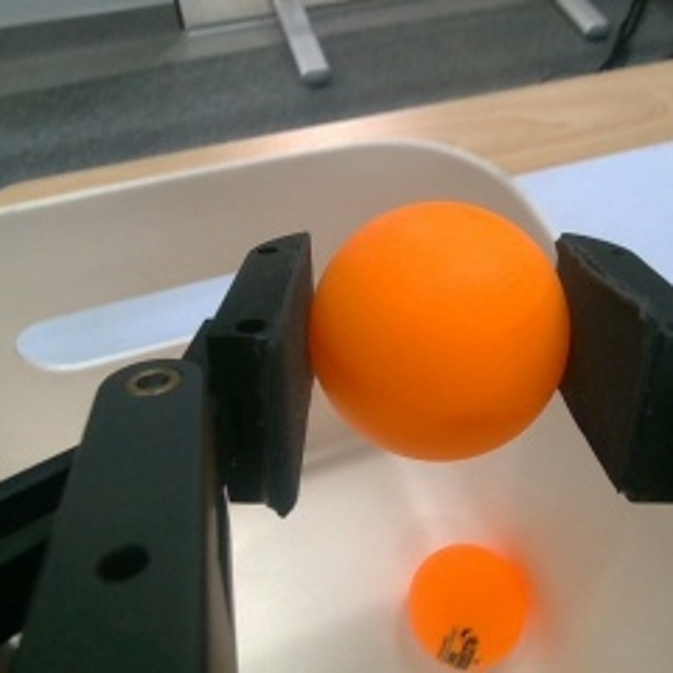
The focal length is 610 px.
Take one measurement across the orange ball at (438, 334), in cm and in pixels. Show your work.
Real size ≈ 4.5 cm
Edge pixels: (438, 203), (438, 458)
Size in pixels = 458 − 203 = 255 px
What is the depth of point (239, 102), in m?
1.42
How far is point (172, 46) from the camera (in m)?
1.52
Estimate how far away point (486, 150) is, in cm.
40.0
